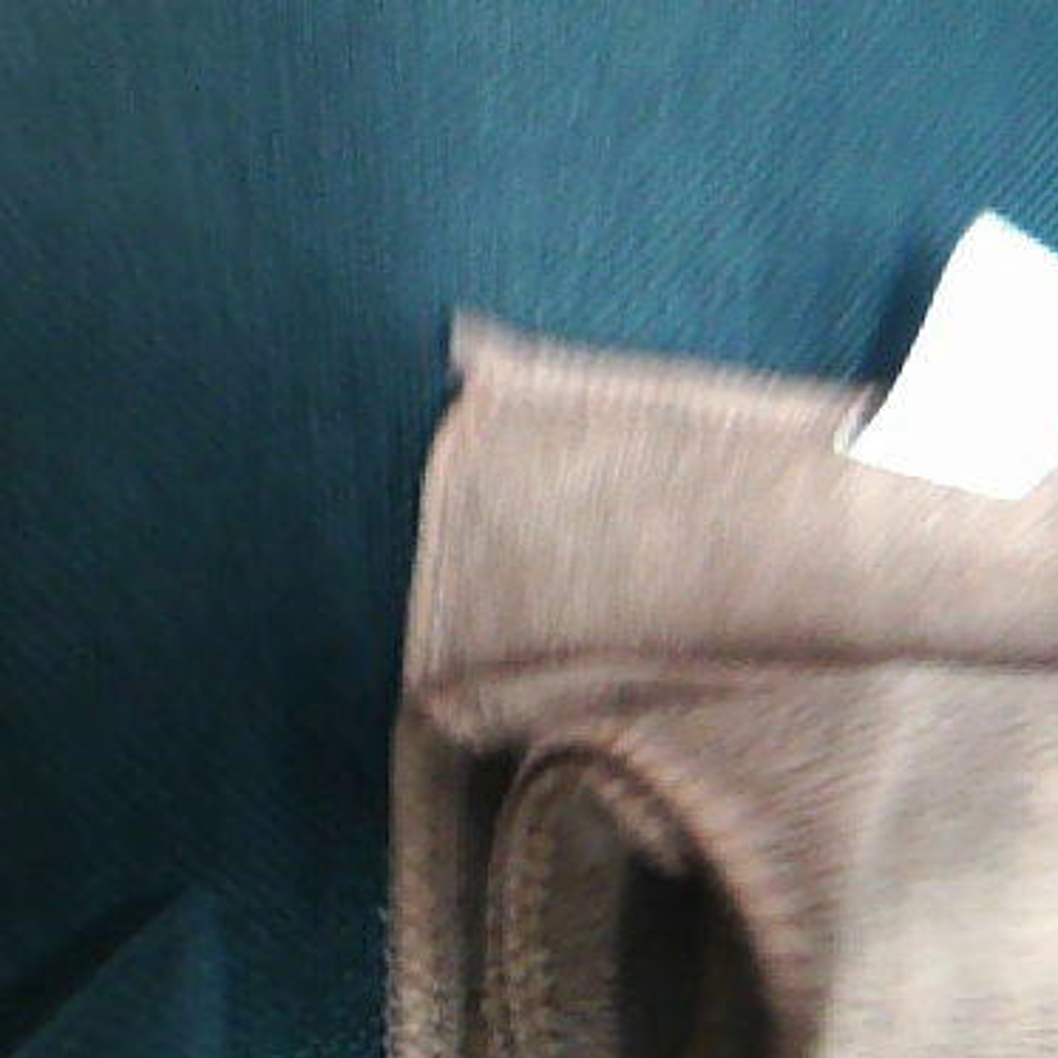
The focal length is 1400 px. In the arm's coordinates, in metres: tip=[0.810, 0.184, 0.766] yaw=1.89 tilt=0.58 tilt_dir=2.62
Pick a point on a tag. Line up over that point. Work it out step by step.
Tag: pixel (991, 358)
Spot straight below the gripper: (518, 907)
Gap right in the picture ~ 0.068 m
Gap up in the picture ~ 0.068 m
Picture right, in the arm's axes = (cos(yaw), sin(yaw)) = (cos(1.89), sin(1.89)) = (-0.314, 0.949)
Picture up, in the arm's axes = (-sin(yaw), cos(yaw)) = (-0.949, -0.314)
Move = gap right * picture right + gap up * picture up = 0.068 * (-0.314, 0.949) + 0.068 * (-0.949, -0.314) = (-0.086, 0.043) m
Goal = tip + move = (0.810, 0.184) + (-0.086, 0.043) = (0.724, 0.227) m
Distance to move = sqrt((-0.086)**2 + 0.043**2) = 0.096 m
Lined up before the move (within 0.02 m)? 0.096 >= 0.02, so no
